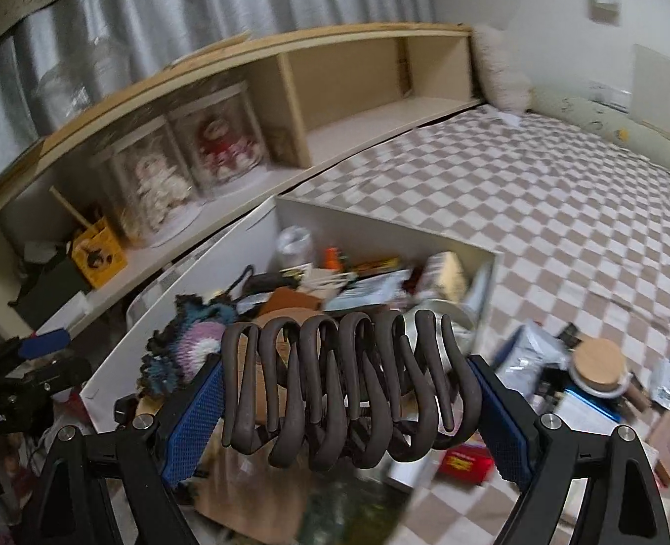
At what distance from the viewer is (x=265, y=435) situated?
0.086 metres

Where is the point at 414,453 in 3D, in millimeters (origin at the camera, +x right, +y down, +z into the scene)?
(24, 56, 81)

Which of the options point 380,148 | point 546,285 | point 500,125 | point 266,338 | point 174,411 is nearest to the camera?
point 174,411

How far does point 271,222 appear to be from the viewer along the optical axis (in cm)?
34.5

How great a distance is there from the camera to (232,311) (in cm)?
25.9

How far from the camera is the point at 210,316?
0.242 m

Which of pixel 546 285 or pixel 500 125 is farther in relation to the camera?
pixel 500 125

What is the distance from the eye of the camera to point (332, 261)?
319 millimetres

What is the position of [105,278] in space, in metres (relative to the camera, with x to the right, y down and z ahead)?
(-0.418, 0.009, 0.442)

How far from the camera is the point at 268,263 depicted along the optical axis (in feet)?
1.135

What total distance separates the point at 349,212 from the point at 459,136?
54.3cm

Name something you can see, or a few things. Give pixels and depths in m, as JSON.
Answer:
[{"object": "checkered bed", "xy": [565, 210], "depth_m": 0.437}, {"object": "wooden lid", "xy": [596, 364], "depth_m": 0.213}, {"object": "white container", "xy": [232, 259], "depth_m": 0.308}]

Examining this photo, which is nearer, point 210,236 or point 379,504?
point 379,504

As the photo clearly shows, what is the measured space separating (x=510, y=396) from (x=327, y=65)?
36.59 inches

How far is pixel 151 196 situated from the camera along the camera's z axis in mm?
473

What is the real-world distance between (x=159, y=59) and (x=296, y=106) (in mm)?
446

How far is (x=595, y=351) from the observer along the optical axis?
22.6 cm

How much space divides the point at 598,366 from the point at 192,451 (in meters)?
0.339
